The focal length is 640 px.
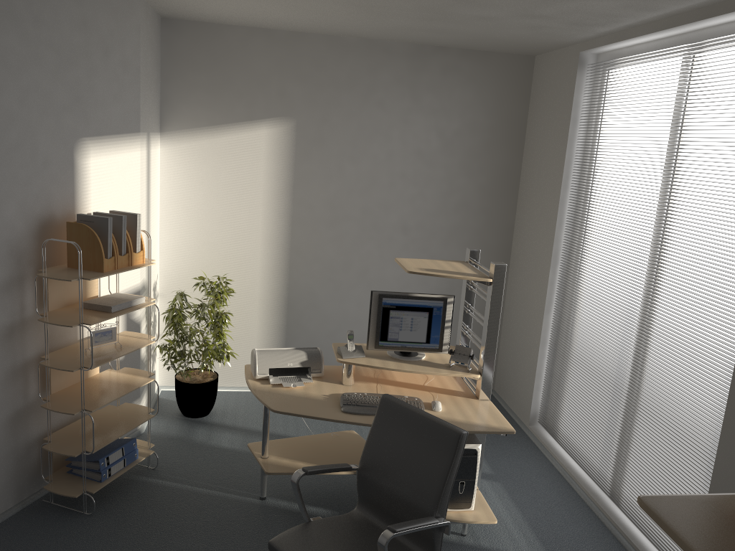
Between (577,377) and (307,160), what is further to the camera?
(307,160)

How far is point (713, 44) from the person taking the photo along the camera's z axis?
340 centimetres

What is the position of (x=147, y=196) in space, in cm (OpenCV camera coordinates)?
(-158, -56, 456)

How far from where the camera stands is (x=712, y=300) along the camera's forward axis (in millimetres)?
3189

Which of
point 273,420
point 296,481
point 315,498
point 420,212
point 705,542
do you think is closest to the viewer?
point 705,542

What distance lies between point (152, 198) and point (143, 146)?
0.52 meters

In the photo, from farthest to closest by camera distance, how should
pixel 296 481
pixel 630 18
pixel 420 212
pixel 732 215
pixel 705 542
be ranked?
pixel 420 212, pixel 630 18, pixel 732 215, pixel 296 481, pixel 705 542

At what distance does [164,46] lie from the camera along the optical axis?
4851 millimetres

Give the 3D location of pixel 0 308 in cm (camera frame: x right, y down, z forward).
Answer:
(-193, 18, 334)

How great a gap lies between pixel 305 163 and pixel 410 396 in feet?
7.51

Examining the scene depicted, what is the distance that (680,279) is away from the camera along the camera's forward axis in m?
3.46

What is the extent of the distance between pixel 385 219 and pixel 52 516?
10.6 feet

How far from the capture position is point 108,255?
11.6 ft

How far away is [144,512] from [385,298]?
1875mm

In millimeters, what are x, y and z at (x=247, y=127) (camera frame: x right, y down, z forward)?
(-952, -1181, 5071)

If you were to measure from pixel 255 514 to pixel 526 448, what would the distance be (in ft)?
7.15

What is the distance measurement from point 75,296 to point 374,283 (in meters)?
2.51

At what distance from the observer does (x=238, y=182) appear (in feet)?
16.9

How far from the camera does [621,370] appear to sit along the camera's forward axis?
3.99 metres

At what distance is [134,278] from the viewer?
4.35m

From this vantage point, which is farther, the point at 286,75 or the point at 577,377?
the point at 286,75

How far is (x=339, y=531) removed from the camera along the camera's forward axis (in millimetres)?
2774

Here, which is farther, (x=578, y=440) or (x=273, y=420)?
(x=273, y=420)
